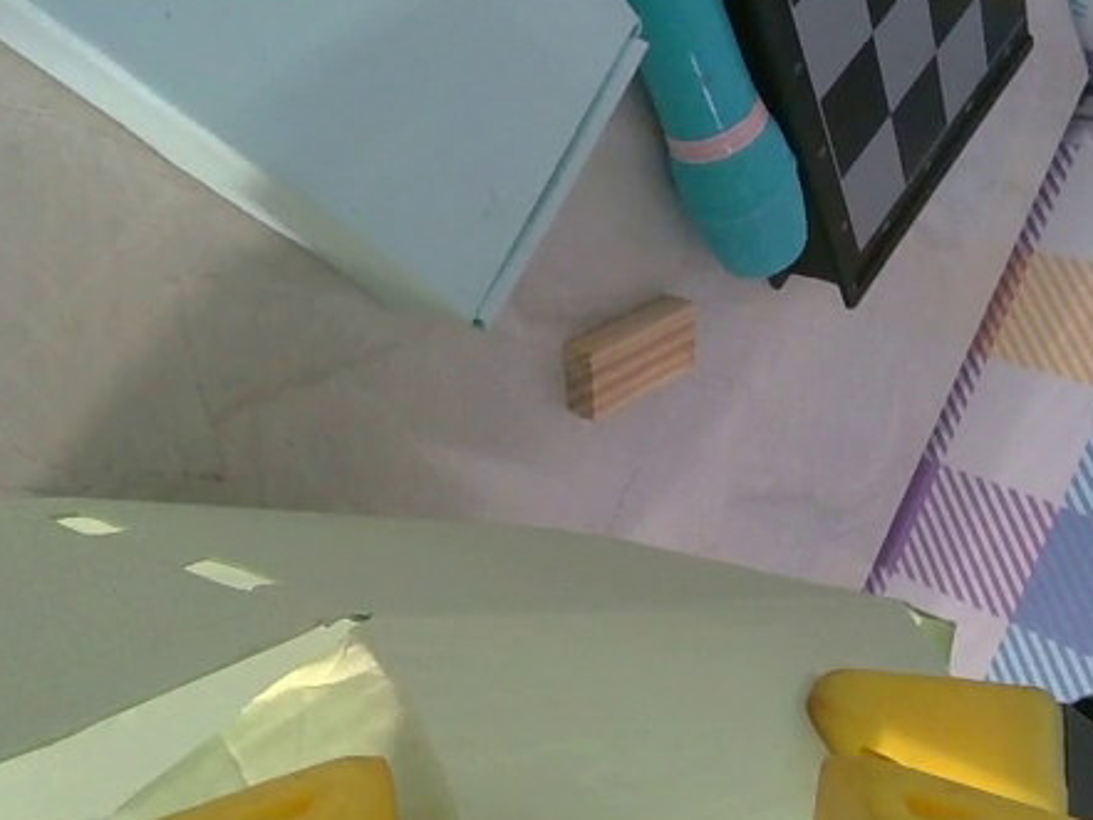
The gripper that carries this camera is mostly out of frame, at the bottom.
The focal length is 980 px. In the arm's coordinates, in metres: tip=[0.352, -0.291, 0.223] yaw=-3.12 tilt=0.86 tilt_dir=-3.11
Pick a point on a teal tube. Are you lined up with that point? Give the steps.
Teal tube: at (700, 68)
Going straight down, the gripper lands at: (510, 747)
Error right in the image ≈ 0.229 m
Error up in the image ≈ 0.044 m
Image right, in the arm's axes = (cos(yaw), sin(yaw)) = (cos(-3.12), sin(-3.12)) = (-1.000, -0.022)
Image up, in the arm's axes = (-sin(yaw), cos(yaw)) = (0.022, -1.000)
Move = error right × image right + error up × image up = 0.229 × (-1.000, -0.022) + 0.044 × (0.022, -1.000) = (-0.228, -0.049) m
New position = tip + move = (0.352, -0.291) + (-0.228, -0.049) = (0.124, -0.340) m
Length of the move = √((-0.228)² + (-0.049)²) = 0.233 m
Lined up (within 0.02 m)? 0.233 ≥ 0.02, so no
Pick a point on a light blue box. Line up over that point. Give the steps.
Light blue box: at (293, 45)
Going straight down, the gripper lands at: (510, 747)
Error right in the image ≈ 0.076 m (measured in the arm's xy plane; from this camera angle, the point appears left of the landing spot)
Error up in the image ≈ 0.059 m
Image right, in the arm's axes = (cos(yaw), sin(yaw)) = (cos(-3.12), sin(-3.12)) = (-1.000, -0.022)
Image up, in the arm's axes = (-sin(yaw), cos(yaw)) = (0.022, -1.000)
Move = error right × image right + error up × image up = 0.076 × (-1.000, -0.022) + 0.059 × (0.022, -1.000) = (-0.075, -0.061) m
New position = tip + move = (0.352, -0.291) + (-0.075, -0.061) = (0.277, -0.352) m
Length of the move = √((-0.075)² + (-0.061)²) = 0.097 m
Lined up before the move (within 0.02 m)? 0.097 ≥ 0.02, so no
